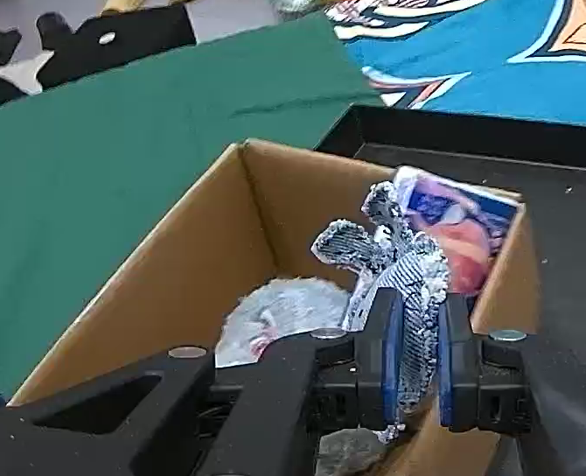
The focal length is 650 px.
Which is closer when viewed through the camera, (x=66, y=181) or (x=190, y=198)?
(x=190, y=198)

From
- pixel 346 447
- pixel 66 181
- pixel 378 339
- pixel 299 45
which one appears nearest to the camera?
pixel 378 339

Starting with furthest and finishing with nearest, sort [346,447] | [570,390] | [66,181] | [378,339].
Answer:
[66,181] > [346,447] > [378,339] > [570,390]

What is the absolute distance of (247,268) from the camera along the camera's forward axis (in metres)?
0.343

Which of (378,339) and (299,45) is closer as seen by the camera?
(378,339)

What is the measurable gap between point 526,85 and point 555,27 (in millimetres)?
94

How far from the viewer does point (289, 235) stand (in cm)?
34.2

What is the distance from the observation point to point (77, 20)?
2001 millimetres

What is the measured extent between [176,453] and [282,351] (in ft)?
0.080

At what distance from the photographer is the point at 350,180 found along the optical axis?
290mm

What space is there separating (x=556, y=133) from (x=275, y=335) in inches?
8.86

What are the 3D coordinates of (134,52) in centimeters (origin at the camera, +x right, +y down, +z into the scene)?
(-31.3, -34.1, 119.0)

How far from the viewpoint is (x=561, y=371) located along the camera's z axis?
85 millimetres

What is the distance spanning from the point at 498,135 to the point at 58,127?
0.415 m

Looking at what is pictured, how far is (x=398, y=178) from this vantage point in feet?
0.762

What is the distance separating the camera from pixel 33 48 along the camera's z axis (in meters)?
1.931

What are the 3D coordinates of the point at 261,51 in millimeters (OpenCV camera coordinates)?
(-33, -176, 604)

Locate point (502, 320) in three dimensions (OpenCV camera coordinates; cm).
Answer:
(7.7, 3.2, 23.3)

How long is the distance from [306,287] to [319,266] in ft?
0.244

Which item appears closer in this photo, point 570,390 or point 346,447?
point 570,390

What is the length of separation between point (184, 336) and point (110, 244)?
0.557 feet

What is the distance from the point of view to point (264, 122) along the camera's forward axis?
1.699ft

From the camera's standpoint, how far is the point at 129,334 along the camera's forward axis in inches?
10.90
